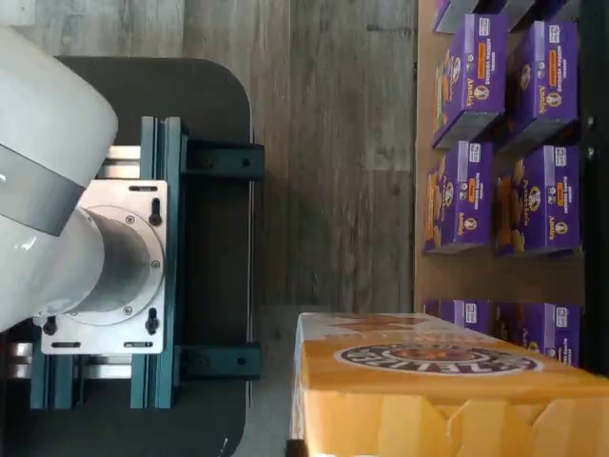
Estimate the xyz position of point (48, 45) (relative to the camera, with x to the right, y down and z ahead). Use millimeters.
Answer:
(-491, -359, 1072)

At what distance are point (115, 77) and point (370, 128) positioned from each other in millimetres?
500

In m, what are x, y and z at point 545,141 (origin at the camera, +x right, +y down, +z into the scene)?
(0.360, -0.151, 0.893)

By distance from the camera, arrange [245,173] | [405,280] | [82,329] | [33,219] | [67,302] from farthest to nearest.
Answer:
[405,280]
[245,173]
[82,329]
[67,302]
[33,219]

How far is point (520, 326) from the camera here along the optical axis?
83.7 centimetres

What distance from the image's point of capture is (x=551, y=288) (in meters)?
0.964

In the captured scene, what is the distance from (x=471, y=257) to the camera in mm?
969

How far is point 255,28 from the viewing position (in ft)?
3.576

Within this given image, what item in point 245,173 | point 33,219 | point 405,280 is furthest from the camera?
point 405,280

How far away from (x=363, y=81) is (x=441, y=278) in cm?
40.0

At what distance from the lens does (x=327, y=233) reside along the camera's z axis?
3.442ft

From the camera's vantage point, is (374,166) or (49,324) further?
(374,166)

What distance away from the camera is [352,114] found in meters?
1.075

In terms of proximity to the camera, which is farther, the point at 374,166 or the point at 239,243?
the point at 374,166

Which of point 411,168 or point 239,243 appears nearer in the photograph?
point 239,243

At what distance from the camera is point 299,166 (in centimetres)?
106.3

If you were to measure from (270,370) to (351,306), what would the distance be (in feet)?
0.605

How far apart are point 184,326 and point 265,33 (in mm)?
641

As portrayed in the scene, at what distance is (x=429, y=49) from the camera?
101.3cm

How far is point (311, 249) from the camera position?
41.15 inches

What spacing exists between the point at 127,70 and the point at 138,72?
0.014 meters

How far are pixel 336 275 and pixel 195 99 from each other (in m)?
0.444

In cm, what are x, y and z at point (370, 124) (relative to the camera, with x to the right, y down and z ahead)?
(10.8, -21.4, 107.3)
